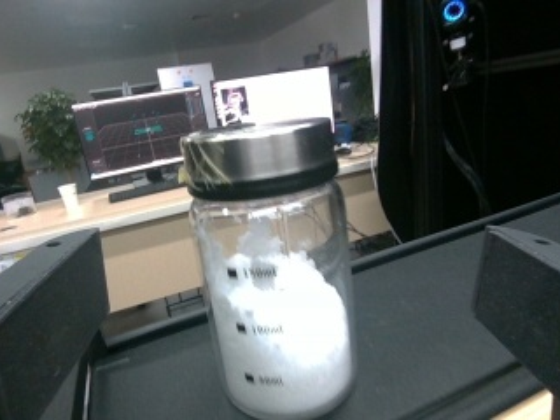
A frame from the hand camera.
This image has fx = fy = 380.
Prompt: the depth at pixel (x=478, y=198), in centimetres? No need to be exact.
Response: 128

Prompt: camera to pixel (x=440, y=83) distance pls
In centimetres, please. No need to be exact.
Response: 124

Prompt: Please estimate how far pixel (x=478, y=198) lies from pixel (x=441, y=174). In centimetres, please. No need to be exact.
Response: 15

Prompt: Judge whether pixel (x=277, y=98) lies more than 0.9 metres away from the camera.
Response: Yes.

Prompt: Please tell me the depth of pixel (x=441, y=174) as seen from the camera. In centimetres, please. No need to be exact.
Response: 127

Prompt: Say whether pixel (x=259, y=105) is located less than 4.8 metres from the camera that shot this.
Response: Yes.

